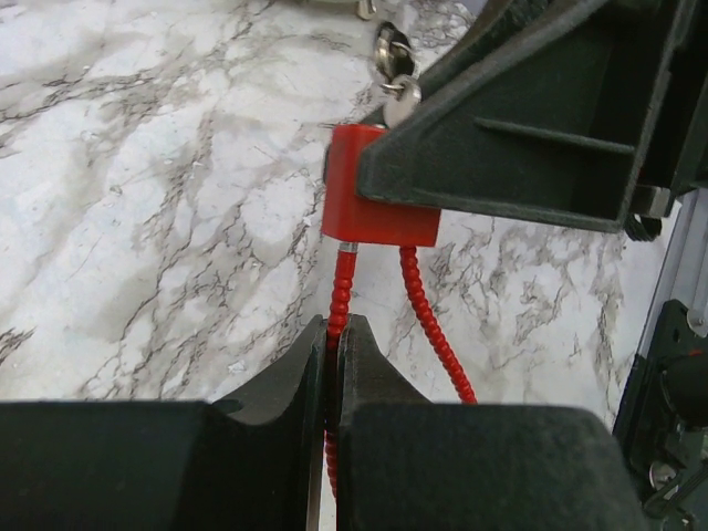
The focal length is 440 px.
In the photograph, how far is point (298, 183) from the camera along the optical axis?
0.344 metres

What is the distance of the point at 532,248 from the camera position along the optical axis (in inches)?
16.23

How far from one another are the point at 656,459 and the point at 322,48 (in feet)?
1.549

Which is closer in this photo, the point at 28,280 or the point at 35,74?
the point at 28,280

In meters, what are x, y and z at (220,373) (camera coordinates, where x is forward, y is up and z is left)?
(0.272, -0.064, 0.086)

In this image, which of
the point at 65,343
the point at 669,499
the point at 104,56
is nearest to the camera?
the point at 65,343

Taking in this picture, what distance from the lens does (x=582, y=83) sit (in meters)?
0.125

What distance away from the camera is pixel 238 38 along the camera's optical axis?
14.79 inches

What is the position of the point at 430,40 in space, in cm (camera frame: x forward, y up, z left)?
(47.3, 25.4, -8.0)

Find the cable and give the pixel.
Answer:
[341, 290]

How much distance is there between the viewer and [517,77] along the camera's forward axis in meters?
0.117

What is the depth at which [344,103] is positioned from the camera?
15.48 inches

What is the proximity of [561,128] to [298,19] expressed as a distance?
1.203ft

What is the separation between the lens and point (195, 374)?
26.6 centimetres

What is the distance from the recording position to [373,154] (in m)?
0.108

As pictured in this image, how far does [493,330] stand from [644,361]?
0.570ft

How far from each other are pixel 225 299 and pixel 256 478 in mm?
253
